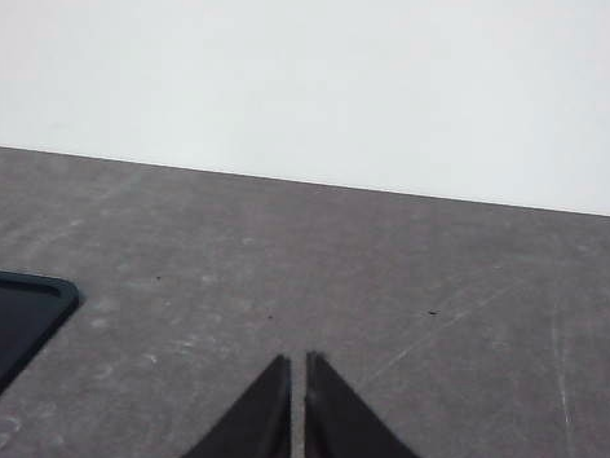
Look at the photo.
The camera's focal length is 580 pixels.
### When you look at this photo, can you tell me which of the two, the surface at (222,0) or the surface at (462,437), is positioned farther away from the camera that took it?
surface at (222,0)

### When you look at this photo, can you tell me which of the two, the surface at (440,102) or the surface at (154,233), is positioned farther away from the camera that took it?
surface at (440,102)

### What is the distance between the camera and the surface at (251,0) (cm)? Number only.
66.8

